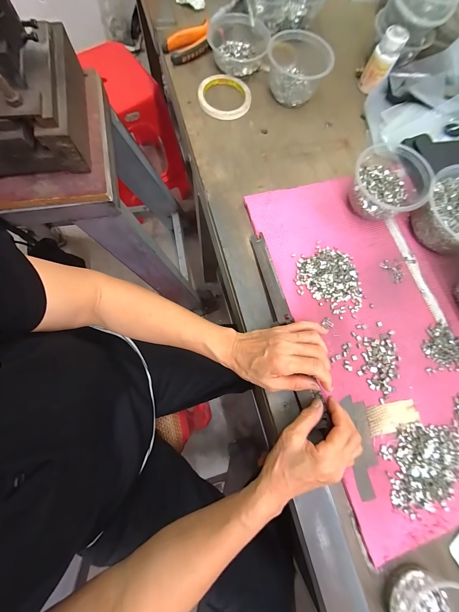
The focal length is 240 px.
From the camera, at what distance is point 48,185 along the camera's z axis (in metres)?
0.431

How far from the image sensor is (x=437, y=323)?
37.0 centimetres

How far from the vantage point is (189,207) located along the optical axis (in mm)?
1165

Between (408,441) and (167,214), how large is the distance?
3.265 ft

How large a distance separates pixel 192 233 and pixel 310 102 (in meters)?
0.780

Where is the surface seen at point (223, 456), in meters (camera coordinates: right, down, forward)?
(-0.022, 0.573, 0.920)

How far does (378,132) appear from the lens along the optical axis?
1.499 feet

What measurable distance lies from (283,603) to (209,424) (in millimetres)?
629

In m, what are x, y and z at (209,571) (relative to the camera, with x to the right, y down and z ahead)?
(-0.022, 0.289, 0.264)

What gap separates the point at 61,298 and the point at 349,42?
749 millimetres

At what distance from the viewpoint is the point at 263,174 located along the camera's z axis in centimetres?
42.9

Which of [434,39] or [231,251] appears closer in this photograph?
[231,251]

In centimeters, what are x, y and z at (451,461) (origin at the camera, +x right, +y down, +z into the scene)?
(28.8, 20.1, 31.4)

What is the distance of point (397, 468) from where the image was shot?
317 mm

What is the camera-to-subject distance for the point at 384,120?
0.459 meters

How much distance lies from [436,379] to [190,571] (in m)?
0.395

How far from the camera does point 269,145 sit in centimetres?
44.3

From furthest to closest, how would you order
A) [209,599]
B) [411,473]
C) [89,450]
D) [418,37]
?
[418,37], [209,599], [411,473], [89,450]

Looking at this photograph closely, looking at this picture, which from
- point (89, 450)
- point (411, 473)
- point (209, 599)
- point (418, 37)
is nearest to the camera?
point (89, 450)

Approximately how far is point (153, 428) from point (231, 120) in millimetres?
574

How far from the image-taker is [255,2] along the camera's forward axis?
443 mm

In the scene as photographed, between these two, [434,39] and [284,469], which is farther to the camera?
[434,39]

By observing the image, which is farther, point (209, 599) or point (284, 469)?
point (209, 599)
